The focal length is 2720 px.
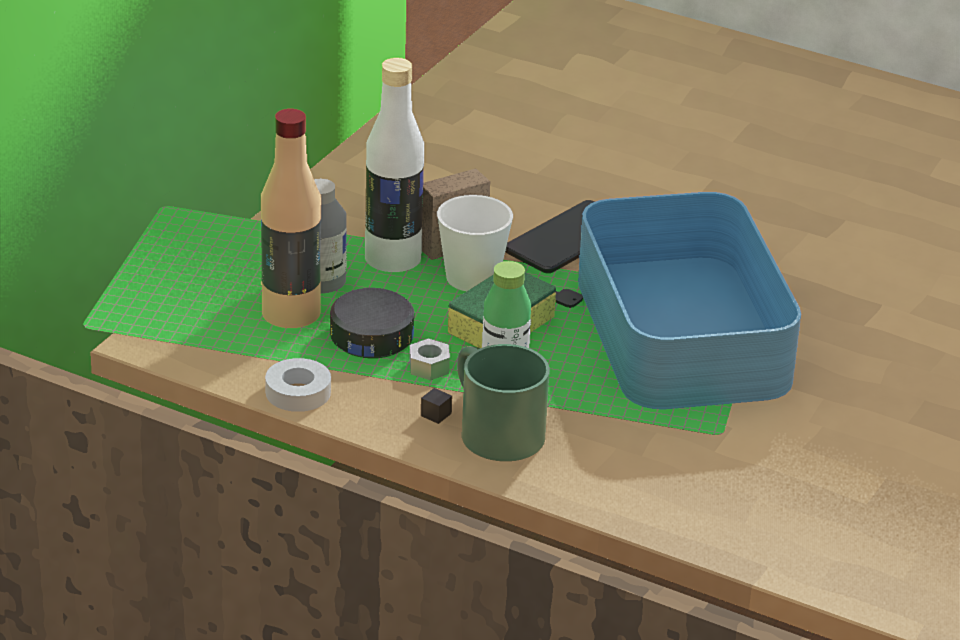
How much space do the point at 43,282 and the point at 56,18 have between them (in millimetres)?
308

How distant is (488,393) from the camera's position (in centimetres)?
256.1

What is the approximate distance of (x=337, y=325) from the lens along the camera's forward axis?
2.729 metres

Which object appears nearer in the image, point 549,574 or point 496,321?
point 549,574

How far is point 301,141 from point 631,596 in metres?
0.736

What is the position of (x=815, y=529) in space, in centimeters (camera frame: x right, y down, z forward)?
(31.2, 19.5, 253.0)

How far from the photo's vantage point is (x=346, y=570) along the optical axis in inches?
89.43

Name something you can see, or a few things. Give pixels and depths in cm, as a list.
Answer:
- bin (687, 292): 285.2 cm
- cube (436, 405): 263.7 cm

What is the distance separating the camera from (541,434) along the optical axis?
2.609 m

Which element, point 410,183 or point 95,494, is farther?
point 410,183

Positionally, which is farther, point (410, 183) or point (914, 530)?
point (410, 183)

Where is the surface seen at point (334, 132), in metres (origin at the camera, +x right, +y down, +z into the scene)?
(-0.189, -0.243, 3.532)

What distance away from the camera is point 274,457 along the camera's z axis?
2258mm

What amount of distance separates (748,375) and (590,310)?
21.3cm

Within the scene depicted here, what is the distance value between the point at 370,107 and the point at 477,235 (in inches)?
33.38

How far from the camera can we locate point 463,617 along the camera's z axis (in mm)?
2231

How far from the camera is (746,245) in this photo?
284.5 cm

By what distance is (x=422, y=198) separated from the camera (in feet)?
9.351
